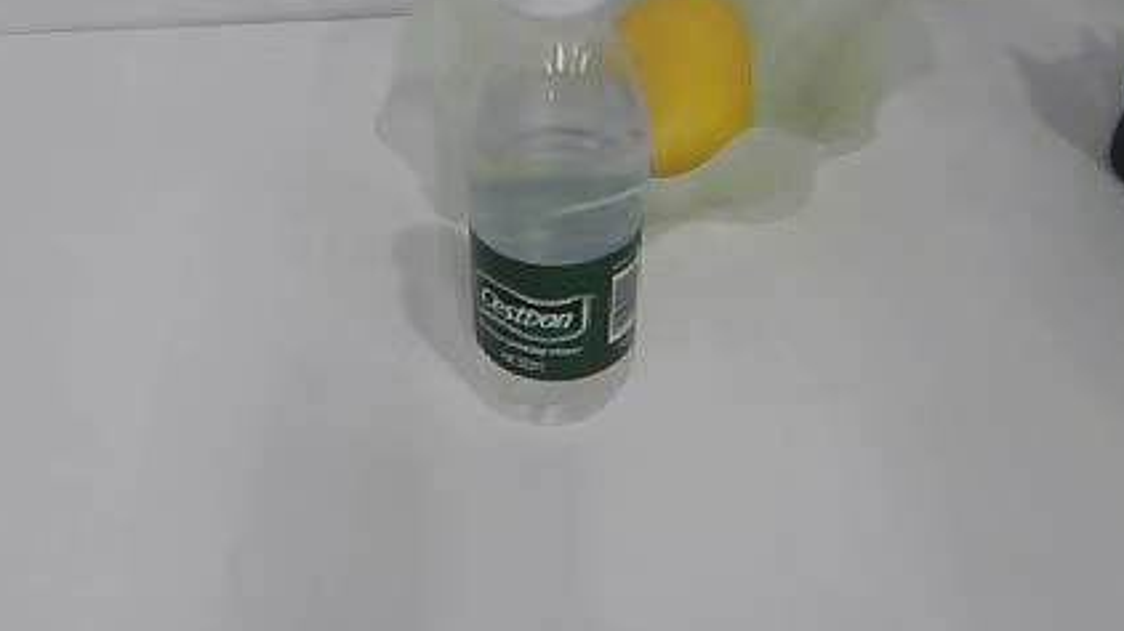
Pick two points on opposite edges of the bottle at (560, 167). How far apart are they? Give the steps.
True size ≈ 5.7 cm
Edge pixels: (467, 167), (648, 167)
Apparent size = 648 − 467 = 181 px
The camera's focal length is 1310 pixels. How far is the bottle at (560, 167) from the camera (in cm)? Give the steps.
Distance = focal length × true size ÷ apparent size = 1310 × 5.7 ÷ 181 = 41.3 cm
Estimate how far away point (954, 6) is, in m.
0.645
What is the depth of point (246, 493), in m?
0.461
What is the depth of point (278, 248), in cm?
55.0
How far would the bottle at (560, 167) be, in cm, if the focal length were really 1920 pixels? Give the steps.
Distance = focal length × true size ÷ apparent size = 1920 × 5.7 ÷ 181 = 60.5 cm
